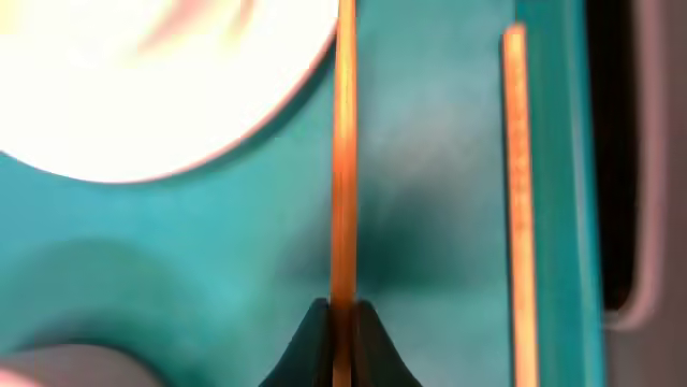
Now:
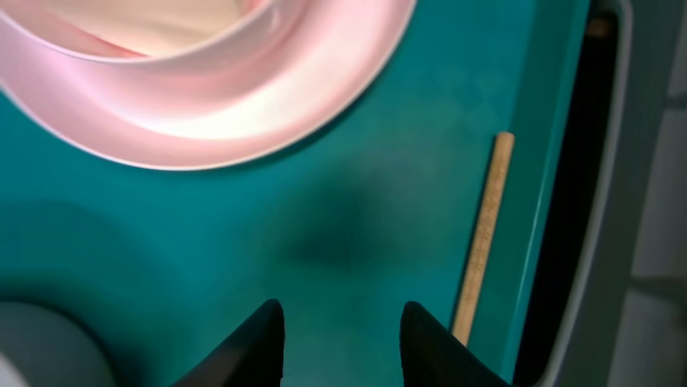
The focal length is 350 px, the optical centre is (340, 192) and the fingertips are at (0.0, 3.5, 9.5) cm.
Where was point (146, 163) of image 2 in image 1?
[136, 177]
